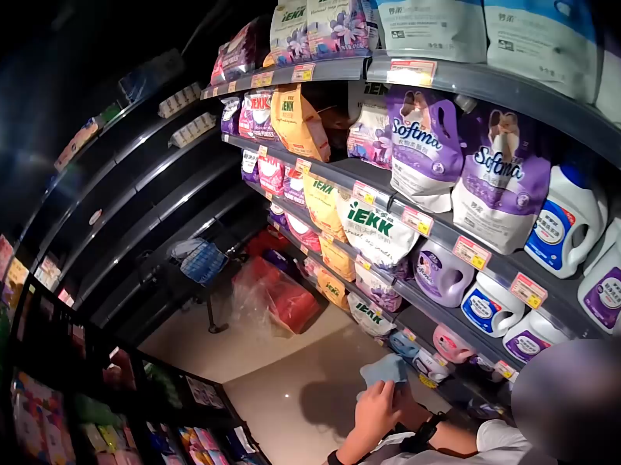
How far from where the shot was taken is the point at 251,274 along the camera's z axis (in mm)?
1709

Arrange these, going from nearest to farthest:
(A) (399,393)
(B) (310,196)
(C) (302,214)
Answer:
(A) (399,393) → (B) (310,196) → (C) (302,214)

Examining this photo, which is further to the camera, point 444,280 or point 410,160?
point 444,280

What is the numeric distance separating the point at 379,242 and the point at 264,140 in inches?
22.52

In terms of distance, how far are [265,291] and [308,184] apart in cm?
102.0

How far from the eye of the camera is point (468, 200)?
338 millimetres

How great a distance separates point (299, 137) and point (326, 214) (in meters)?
0.318

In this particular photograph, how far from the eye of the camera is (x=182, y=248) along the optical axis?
5.487 feet

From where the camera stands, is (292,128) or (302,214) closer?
(292,128)

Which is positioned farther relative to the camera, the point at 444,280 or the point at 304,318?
the point at 304,318

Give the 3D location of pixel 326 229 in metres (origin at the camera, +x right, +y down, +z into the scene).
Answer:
(0.061, -0.011, 0.896)

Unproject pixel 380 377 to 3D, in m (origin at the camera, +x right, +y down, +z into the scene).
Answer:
(0.164, 0.333, 0.461)

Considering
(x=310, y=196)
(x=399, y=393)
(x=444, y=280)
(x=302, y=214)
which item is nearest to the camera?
(x=399, y=393)

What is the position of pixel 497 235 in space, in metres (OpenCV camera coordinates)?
(0.314, -0.001, 0.311)

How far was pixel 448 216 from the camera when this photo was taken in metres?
0.418

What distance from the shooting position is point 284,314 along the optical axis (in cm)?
159.4

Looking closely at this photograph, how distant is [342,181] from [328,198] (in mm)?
196

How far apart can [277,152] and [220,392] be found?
1685 mm

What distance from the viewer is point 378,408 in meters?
0.334

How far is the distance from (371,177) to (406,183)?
0.466 ft

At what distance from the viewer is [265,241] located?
223.5 cm

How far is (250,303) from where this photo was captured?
1.615 m

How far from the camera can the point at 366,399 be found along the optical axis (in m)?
0.366
